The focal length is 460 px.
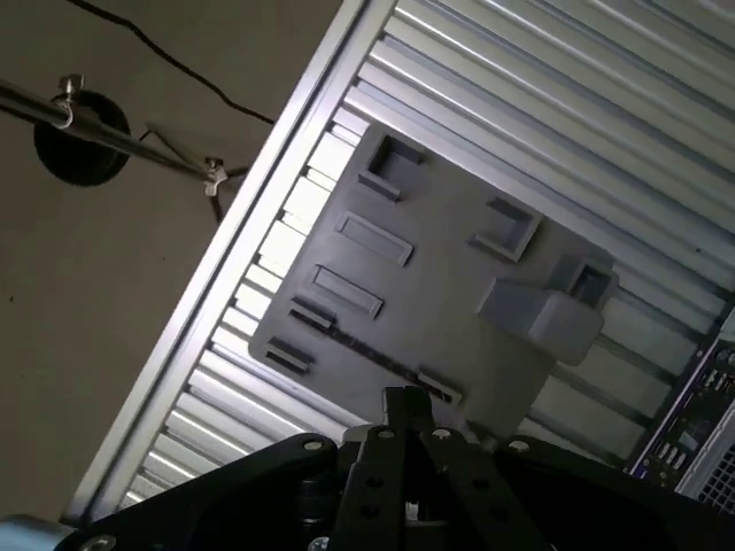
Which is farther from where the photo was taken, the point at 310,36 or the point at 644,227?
the point at 310,36

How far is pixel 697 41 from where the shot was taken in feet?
1.119

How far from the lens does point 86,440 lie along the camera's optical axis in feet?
3.871

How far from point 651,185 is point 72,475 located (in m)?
1.436

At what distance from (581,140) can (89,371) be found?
1.260m

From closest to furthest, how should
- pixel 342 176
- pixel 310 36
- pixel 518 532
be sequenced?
pixel 518 532, pixel 342 176, pixel 310 36

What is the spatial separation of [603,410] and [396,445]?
0.313 metres

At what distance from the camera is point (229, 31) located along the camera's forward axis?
1123 millimetres

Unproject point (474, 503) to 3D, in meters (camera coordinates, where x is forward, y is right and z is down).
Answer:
(0.085, 0.020, 0.042)

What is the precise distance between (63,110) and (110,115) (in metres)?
0.849

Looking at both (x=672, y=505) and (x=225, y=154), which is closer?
(x=672, y=505)

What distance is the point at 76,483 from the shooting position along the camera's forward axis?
3.890 ft

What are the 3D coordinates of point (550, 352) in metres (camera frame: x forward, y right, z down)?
(0.216, 0.087, 0.035)

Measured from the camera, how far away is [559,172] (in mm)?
350

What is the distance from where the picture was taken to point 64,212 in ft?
3.777

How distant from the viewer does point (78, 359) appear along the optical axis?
116.9cm

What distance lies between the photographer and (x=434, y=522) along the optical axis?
0.090 metres

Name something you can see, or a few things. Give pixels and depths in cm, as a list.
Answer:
- grey fixture tray (459, 288): 34.9 cm
